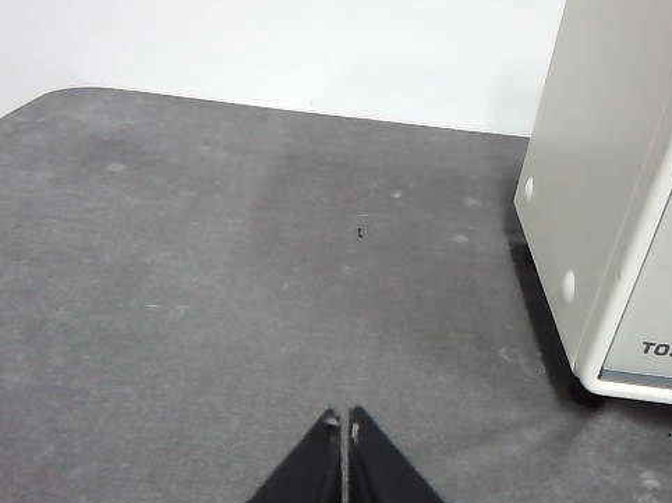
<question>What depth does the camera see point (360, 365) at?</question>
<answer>33.5 cm.</answer>
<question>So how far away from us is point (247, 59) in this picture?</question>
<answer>69.5 cm.</answer>
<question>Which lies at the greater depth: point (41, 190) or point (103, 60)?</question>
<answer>Point (103, 60).</answer>
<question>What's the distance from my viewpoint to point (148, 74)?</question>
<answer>71.0 cm.</answer>
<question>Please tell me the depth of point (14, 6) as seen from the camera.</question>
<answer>68.5 cm.</answer>
